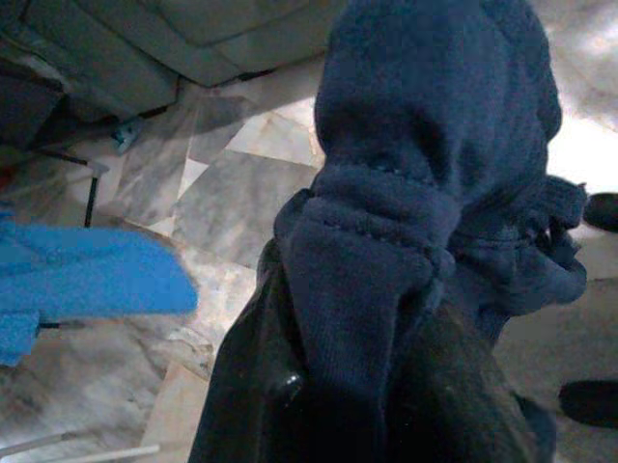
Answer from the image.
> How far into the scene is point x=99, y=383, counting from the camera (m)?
Point x=99, y=383 appears at a camera distance of 1.13 m.
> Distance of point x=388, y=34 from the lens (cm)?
The camera sees point x=388, y=34 at a depth of 6 cm.
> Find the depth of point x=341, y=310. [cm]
Point x=341, y=310 lies at roughly 6 cm from the camera.
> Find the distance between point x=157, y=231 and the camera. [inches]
The distance from the camera to point x=157, y=231 is 46 in.
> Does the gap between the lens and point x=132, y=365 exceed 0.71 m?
Yes.
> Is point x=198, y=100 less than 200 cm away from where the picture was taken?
Yes.
